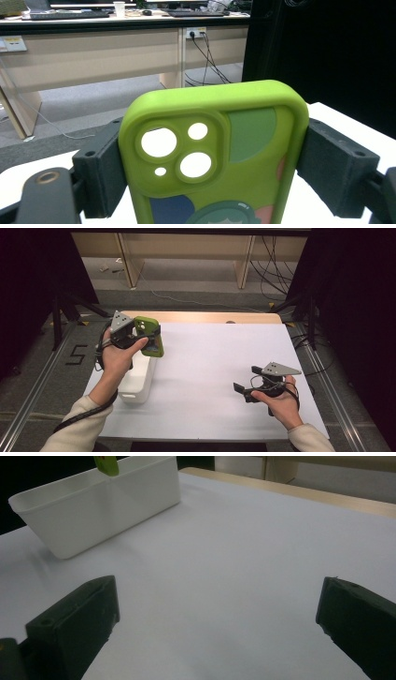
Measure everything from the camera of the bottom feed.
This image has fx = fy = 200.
depth to the white bin at column 94, row 502 ... 316 mm
closest to lens, point column 63, row 550 or point column 172, row 467 ... point column 63, row 550
viewer distance to point column 94, row 619 ... 69 mm
closest between point column 17, row 581 and point column 271, row 662 ... point column 271, row 662
